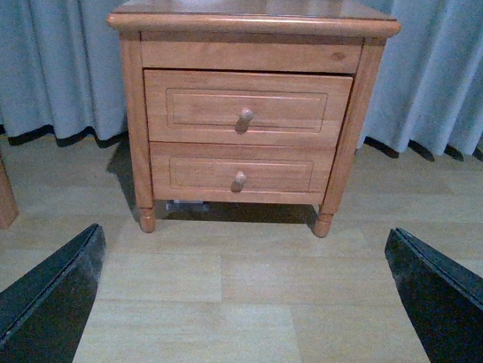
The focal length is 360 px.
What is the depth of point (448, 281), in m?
0.078
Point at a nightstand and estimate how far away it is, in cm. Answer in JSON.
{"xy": [249, 84], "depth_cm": 61.4}
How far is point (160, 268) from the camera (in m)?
0.739
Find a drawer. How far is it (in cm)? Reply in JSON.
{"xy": [193, 106], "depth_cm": 63.7}
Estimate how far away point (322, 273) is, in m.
0.738
